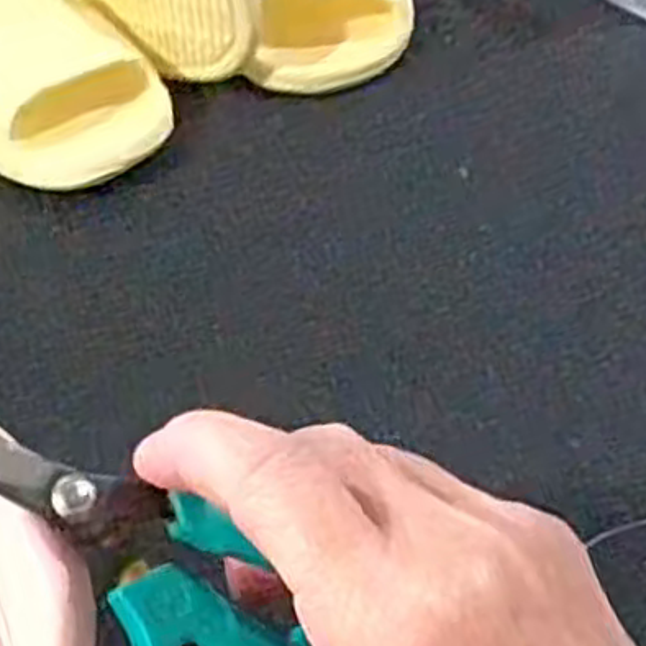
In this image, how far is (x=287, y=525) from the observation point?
197mm

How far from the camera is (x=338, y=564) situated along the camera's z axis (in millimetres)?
192

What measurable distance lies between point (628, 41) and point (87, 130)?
0.34 metres

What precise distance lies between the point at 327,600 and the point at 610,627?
6.6cm

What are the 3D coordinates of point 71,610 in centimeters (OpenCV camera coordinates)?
(-5.3, 6.1, 22.0)

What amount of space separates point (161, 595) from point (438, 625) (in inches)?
2.36

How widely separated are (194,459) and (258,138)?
40.5 centimetres

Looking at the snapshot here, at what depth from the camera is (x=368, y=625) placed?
0.622 feet

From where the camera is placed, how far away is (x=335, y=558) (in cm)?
19.3

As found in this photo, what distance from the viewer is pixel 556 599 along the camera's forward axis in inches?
8.28

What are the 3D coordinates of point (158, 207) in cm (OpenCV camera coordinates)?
(-8.9, -6.1, 57.5)

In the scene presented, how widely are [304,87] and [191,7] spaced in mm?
76

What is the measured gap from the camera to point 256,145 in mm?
597

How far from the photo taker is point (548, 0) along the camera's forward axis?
72.1cm

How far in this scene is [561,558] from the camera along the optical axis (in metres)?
0.22

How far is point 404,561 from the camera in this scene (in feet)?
0.64

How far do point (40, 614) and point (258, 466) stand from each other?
0.199 ft

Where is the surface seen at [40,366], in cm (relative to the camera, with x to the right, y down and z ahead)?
(-14.7, 2.3, 54.5)
